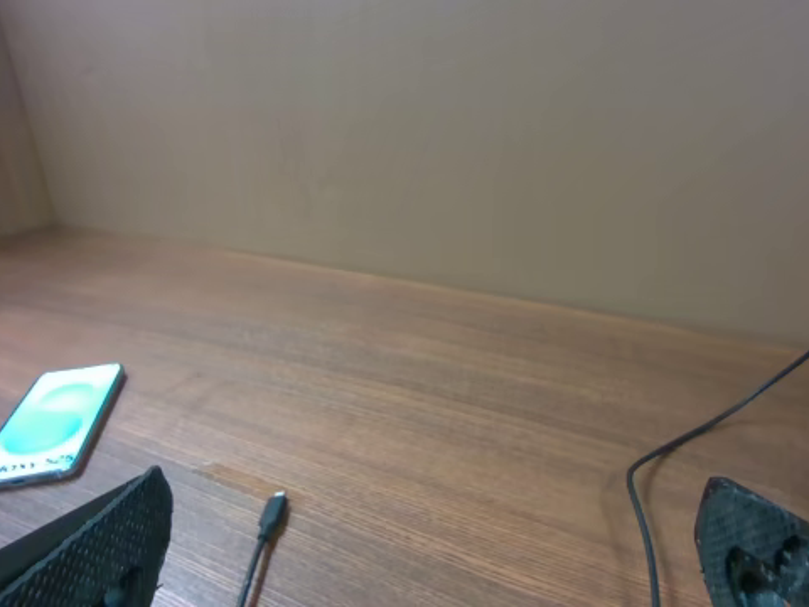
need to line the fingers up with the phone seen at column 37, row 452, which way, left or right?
Left
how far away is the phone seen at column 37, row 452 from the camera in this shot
38.2 centimeters
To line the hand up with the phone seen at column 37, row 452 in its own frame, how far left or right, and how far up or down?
Left: 28.1 centimeters and down: 18.4 centimeters
